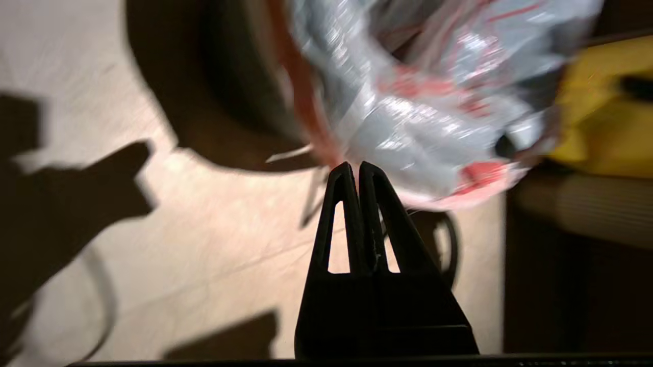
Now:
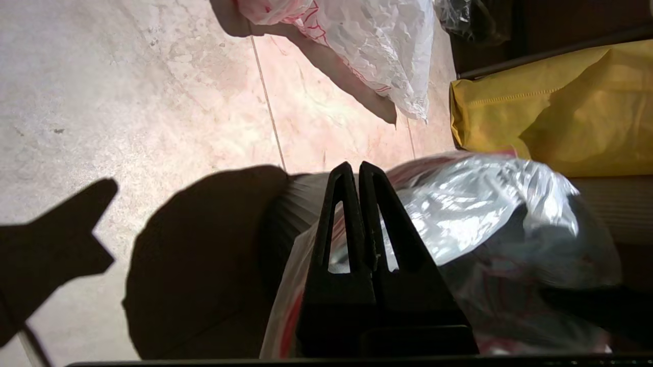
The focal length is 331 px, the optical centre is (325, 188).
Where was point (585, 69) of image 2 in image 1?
out of view
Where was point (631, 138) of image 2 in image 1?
out of view
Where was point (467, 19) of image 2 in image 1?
out of view
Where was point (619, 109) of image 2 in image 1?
out of view
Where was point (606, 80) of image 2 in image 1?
out of view
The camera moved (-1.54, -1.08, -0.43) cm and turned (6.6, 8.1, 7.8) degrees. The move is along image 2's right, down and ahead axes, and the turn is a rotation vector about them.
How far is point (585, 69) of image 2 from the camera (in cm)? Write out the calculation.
Same point in image 1: out of view, so can't triangulate
Depth: about 54.7 cm
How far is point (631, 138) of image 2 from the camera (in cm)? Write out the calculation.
Same point in image 1: out of view, so can't triangulate
Depth: about 51.1 cm
